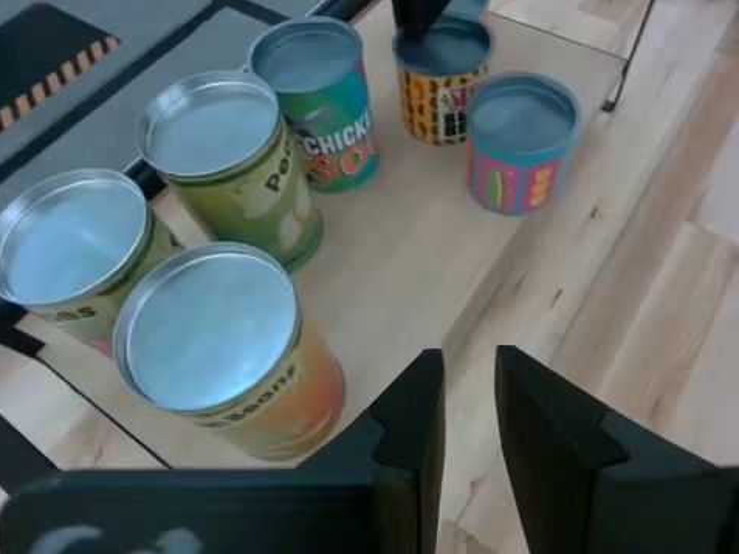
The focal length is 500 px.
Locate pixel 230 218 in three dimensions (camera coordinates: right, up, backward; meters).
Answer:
(-0.069, 0.029, -0.259)

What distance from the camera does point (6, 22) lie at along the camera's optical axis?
7.142 ft

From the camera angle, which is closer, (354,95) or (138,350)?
(138,350)

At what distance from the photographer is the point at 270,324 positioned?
19.0 cm

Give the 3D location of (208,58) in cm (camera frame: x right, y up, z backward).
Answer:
(-59.4, 81.6, -193.7)

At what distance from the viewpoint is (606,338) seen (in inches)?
12.20

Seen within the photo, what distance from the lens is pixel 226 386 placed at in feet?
0.586

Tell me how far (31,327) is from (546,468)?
338mm

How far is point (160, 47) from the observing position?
2004 millimetres

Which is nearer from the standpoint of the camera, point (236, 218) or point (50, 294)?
point (50, 294)

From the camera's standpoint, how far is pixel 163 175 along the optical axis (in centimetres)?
24.2

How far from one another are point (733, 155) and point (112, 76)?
210.3 centimetres

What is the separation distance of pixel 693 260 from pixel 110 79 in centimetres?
211.4

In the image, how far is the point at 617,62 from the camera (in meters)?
0.366

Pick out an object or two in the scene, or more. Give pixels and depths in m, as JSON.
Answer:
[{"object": "yellow-labelled can", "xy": [440, 82], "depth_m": 0.304}]

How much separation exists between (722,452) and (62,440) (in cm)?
40.0

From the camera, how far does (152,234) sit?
22.6 centimetres

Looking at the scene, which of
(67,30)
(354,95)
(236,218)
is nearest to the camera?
(236,218)
